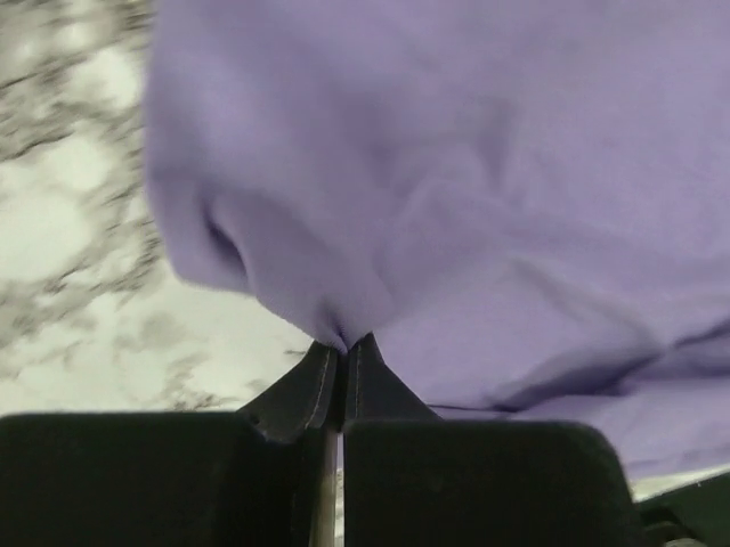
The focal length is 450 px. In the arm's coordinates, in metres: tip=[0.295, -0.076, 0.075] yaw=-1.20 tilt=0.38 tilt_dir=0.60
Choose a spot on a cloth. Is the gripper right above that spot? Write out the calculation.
Cloth: at (485, 182)
Spot straight below the gripper: (365, 261)
Error right in the picture ≈ 0.048 m
Error up in the picture ≈ 0.035 m
Picture right, in the arm's axes = (cos(yaw), sin(yaw)) = (cos(-1.20), sin(-1.20)) = (0.362, -0.932)
Picture up, in the arm's axes = (-sin(yaw), cos(yaw)) = (0.932, 0.362)
Move = error right × picture right + error up × picture up = 0.048 × (0.362, -0.932) + 0.035 × (0.932, 0.362) = (0.050, -0.032) m
Target = tip + move = (0.295, -0.076) + (0.050, -0.032) = (0.345, -0.108) m
Length of the move = √(0.050² + (-0.032)²) = 0.059 m
Lined up (within 0.02 m)? 0.059 ≥ 0.02, so no
